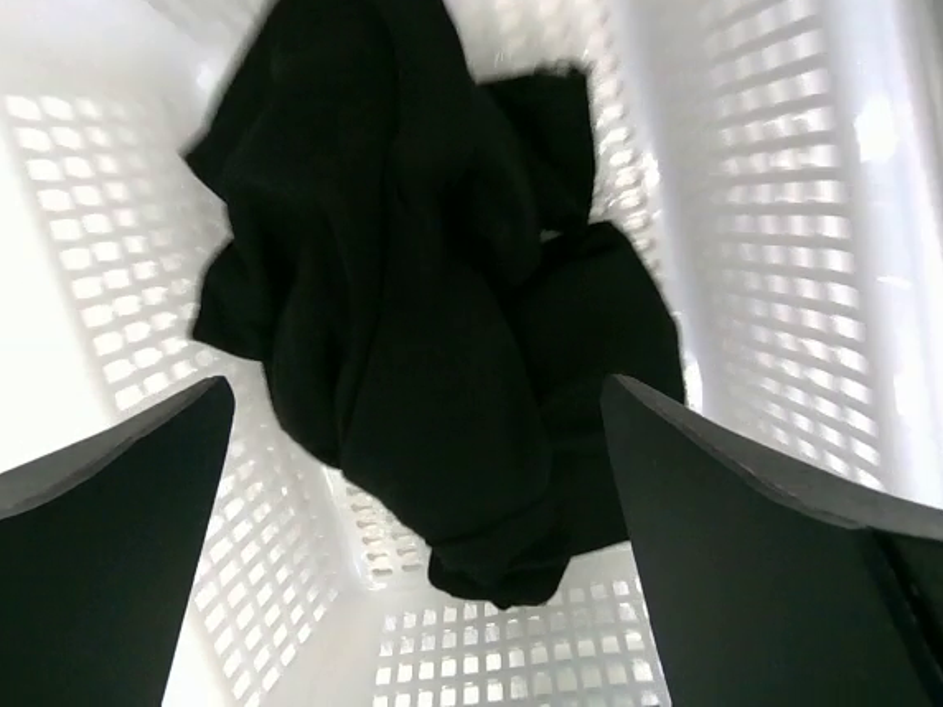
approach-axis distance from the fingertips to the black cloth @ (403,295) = 70 mm.
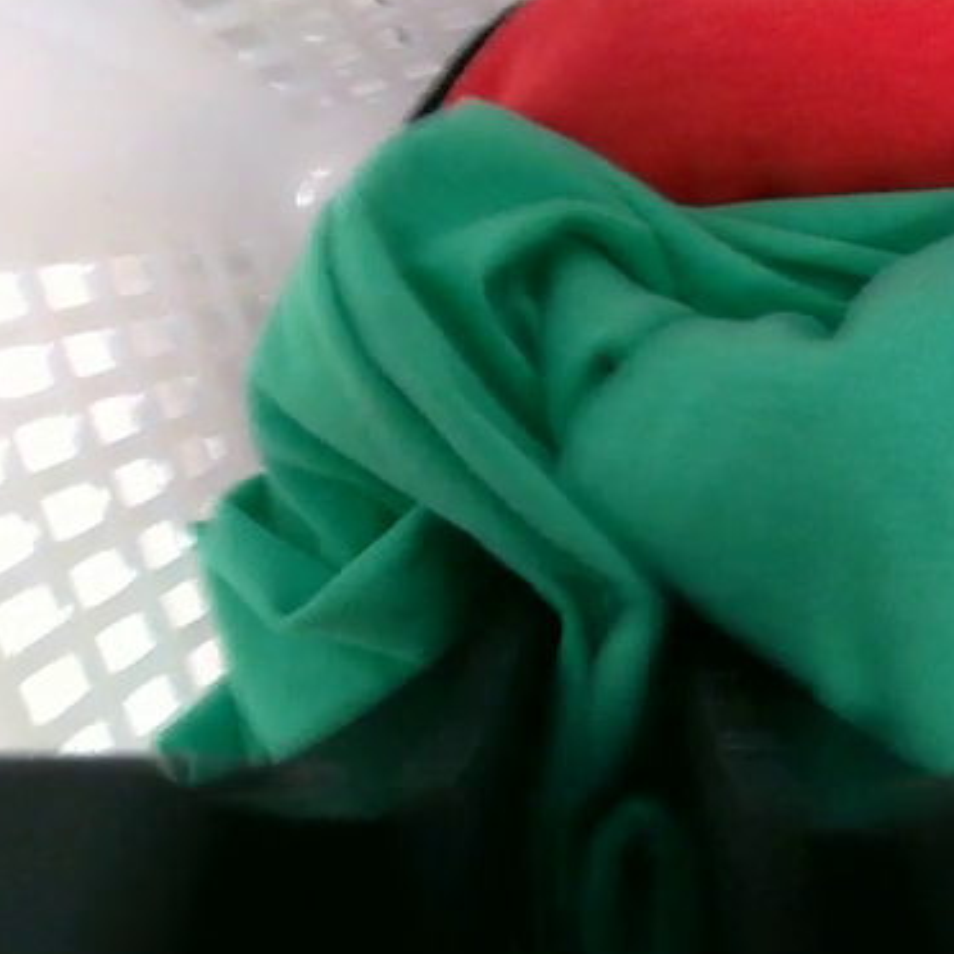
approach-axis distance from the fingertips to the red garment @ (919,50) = 27 mm.
